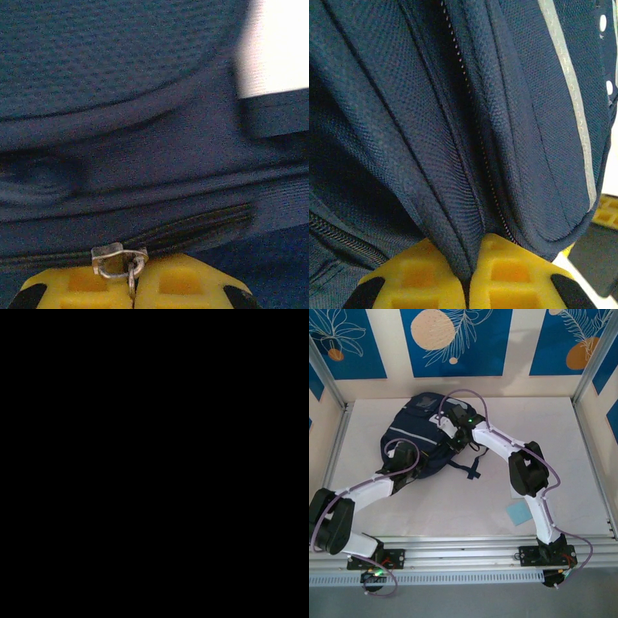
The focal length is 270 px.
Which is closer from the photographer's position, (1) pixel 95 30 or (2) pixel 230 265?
(1) pixel 95 30

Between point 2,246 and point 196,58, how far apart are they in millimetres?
70

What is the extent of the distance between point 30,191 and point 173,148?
3.7 cm

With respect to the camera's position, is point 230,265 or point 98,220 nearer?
point 98,220

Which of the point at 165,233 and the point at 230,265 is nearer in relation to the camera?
the point at 165,233

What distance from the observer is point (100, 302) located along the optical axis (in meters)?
0.06

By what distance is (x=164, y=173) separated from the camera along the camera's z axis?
71 millimetres

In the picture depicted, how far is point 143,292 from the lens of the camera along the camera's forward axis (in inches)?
2.39

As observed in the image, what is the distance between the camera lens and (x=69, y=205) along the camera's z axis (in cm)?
6.7

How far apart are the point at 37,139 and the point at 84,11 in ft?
0.10

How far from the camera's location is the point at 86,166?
68 mm

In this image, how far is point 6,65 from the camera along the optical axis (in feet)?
0.19

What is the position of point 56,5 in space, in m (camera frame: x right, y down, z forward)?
(-0.023, -0.034, 0.061)

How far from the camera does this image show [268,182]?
0.251ft

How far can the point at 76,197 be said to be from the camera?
0.07 metres

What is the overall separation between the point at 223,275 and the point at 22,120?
0.201 ft

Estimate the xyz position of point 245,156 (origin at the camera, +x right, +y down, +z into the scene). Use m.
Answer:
(0.024, 0.001, 0.074)

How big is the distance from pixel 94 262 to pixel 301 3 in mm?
84

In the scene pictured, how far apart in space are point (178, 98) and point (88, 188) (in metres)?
0.03

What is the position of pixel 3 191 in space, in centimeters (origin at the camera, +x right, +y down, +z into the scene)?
(-3.5, 0.9, 6.1)

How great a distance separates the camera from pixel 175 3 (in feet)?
0.21
